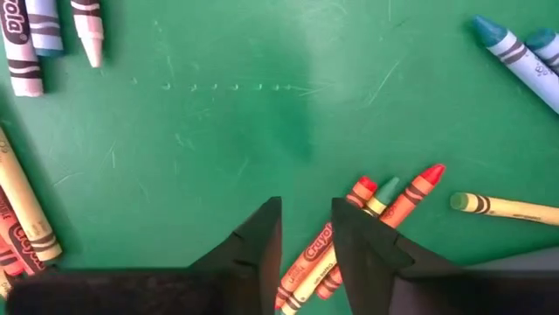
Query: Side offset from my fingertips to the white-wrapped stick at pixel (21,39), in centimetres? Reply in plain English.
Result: The sideways correction needed to align the end effector with the white-wrapped stick at pixel (21,39) is 10.5 centimetres to the left.
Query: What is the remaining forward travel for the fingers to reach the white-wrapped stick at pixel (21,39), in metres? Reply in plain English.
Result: Moving straight along its axis, the tool tip reaches the level of the white-wrapped stick at pixel (21,39) after 0.014 metres.
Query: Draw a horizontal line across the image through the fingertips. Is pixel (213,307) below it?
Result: Yes.
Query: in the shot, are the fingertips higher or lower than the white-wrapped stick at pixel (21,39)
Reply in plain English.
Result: The fingertips are lower in the shot.
